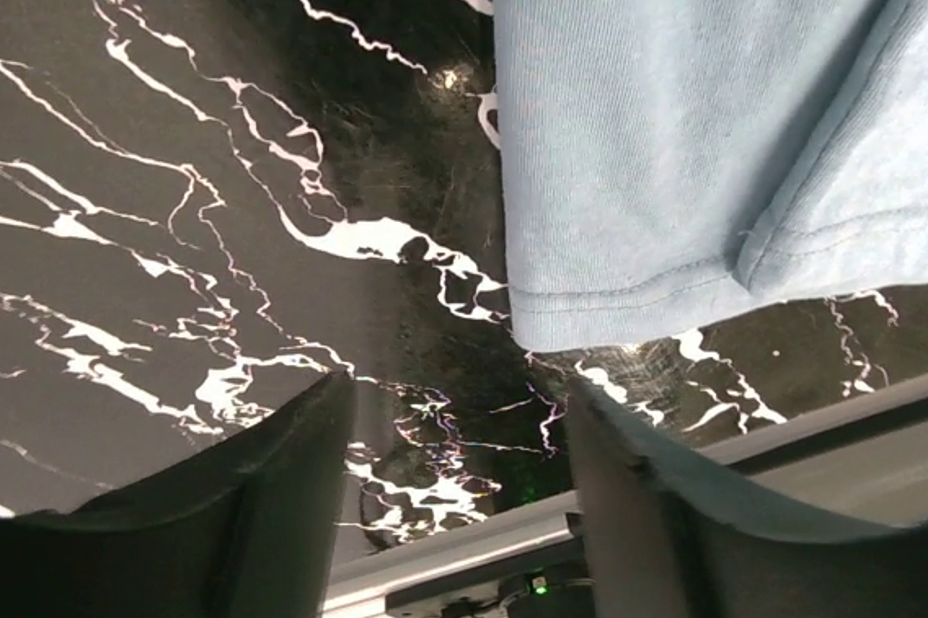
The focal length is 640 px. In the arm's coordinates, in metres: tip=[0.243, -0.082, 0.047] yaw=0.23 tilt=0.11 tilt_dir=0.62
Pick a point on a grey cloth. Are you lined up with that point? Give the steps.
Grey cloth: pixel (742, 92)
Going straight down, the gripper lands at: (446, 273)
Error right in the image ~ 0.063 m
Error up in the image ~ 0.056 m
Image right, in the arm's axes = (cos(yaw), sin(yaw)) = (cos(0.23), sin(0.23)) = (0.974, 0.228)
Image up, in the arm's axes = (-sin(yaw), cos(yaw)) = (-0.228, 0.974)
Move = error right * image right + error up * image up = 0.063 * (0.974, 0.228) + 0.056 * (-0.228, 0.974) = (0.049, 0.069) m
New position = tip + move = (0.243, -0.082) + (0.049, 0.069) = (0.292, -0.013) m
Length of the move = sqrt(0.049**2 + 0.069**2) = 0.085 m
Lined up (within 0.02 m)? 0.085 >= 0.02, so no
